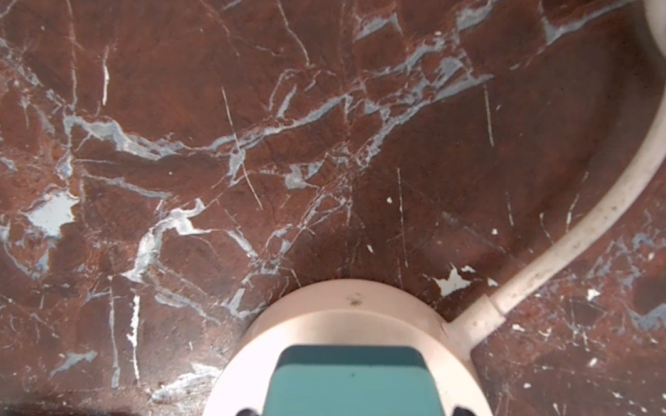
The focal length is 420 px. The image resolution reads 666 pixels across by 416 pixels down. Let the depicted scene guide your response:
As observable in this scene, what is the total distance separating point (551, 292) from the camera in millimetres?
157

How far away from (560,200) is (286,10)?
0.392 feet

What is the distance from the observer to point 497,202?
0.506 feet

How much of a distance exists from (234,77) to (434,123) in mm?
76

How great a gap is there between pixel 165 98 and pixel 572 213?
0.514 ft

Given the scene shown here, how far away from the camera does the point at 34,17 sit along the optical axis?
0.529 feet

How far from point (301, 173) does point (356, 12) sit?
0.06 m

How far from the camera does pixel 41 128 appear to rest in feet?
0.55

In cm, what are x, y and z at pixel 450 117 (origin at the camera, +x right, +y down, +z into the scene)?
(4.3, -3.1, 15.1)

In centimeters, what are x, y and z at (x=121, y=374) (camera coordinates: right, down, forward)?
(-8.5, 6.2, 17.9)

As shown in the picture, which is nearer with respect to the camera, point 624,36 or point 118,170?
point 624,36

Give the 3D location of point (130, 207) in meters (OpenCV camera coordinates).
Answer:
(-0.078, -0.001, 0.168)

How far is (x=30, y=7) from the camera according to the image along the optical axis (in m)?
0.16

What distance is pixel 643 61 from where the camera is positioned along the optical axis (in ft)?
0.47

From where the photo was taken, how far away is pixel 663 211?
149mm

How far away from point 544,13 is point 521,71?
0.065 ft

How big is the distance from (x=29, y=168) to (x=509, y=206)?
18.5 centimetres

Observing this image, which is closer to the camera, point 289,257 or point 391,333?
point 391,333

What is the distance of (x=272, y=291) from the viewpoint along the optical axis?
0.17 m

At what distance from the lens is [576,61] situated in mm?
144
